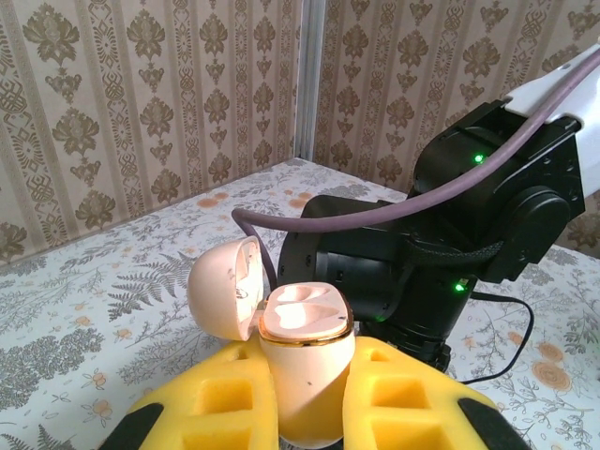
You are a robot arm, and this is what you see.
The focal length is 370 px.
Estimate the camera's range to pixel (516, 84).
The camera depth at pixel (516, 84) is 680 mm.
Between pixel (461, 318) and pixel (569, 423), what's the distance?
The distance of pixel (461, 318) from pixel (569, 423) is about 155 mm.
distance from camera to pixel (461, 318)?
The camera sees pixel (461, 318) at a depth of 492 mm.
